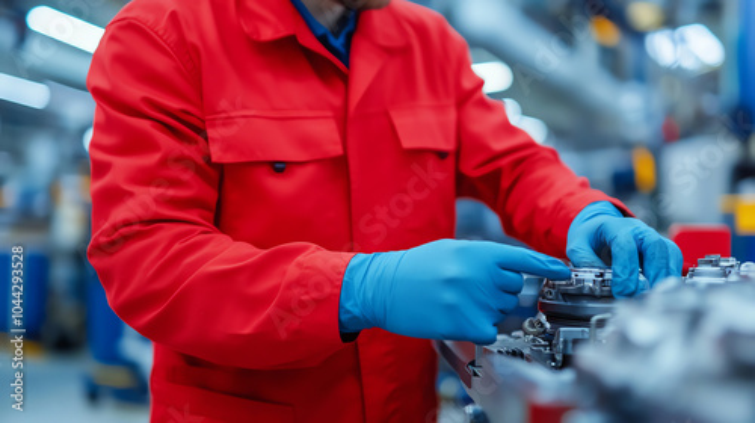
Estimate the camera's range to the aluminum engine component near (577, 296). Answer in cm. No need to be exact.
81 centimeters
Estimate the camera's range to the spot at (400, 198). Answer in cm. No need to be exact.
107 centimeters
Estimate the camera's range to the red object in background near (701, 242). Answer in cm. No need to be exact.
104 centimeters
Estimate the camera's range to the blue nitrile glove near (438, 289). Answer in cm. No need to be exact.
78 centimeters
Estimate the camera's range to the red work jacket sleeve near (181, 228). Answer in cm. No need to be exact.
86 centimeters
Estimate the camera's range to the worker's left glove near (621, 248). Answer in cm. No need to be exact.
91 centimeters
